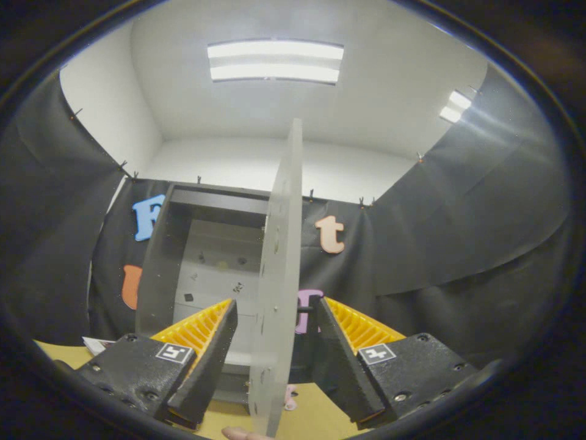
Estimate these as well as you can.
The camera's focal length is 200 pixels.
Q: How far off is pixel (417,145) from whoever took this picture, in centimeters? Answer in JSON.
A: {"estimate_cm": 184.3}
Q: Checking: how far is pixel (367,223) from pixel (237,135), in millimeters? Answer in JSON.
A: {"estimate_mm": 1679}
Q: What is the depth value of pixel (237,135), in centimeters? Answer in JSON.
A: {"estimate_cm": 191.7}
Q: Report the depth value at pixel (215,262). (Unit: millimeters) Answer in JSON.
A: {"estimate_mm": 768}
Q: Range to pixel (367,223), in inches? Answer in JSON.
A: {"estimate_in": 50.1}
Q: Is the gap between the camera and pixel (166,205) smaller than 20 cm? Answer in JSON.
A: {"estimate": false}
